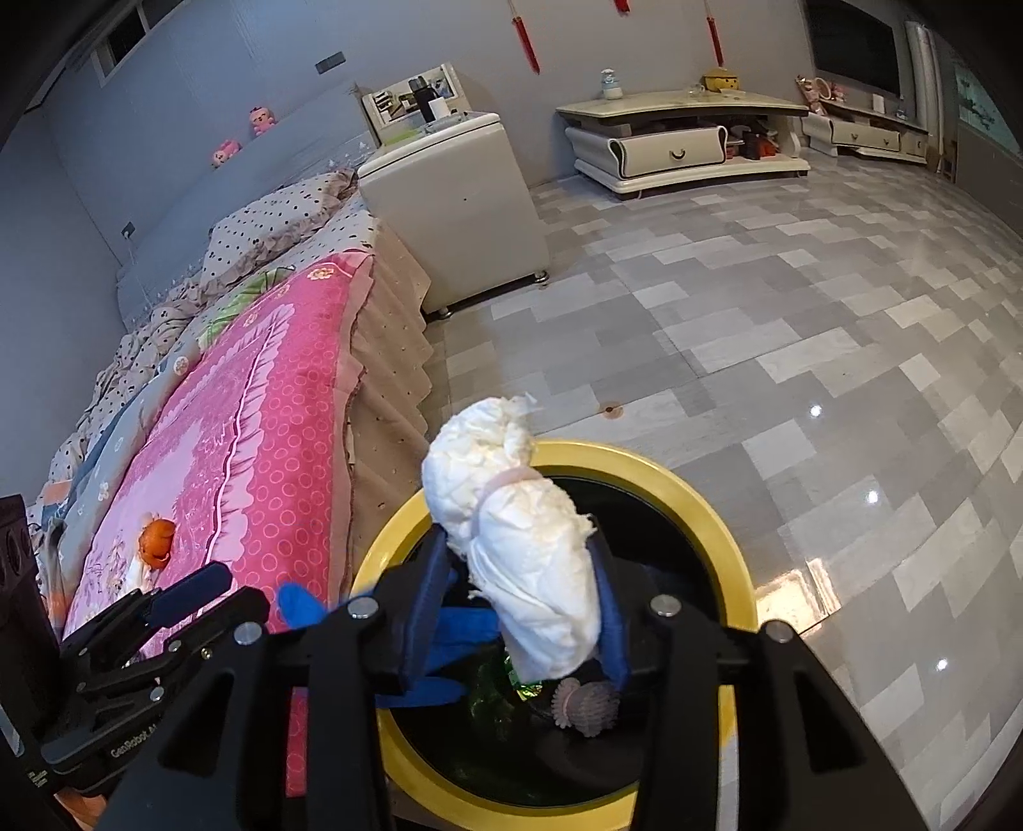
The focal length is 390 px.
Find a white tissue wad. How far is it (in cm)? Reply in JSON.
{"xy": [518, 530], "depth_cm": 9.7}
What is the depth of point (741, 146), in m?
1.36
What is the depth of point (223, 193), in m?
1.34
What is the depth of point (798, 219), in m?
1.13
